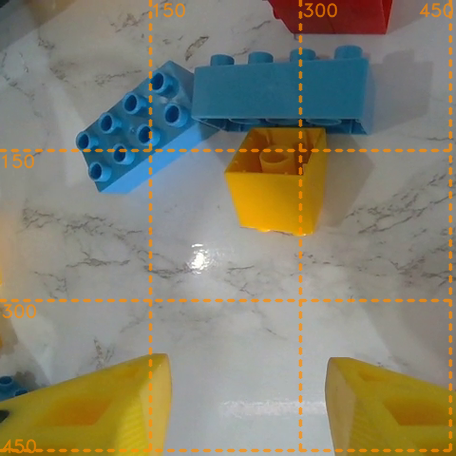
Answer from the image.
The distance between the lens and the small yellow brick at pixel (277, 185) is 13.3 cm.
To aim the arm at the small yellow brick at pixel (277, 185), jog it 1.0 cm right and 3.1 cm up.
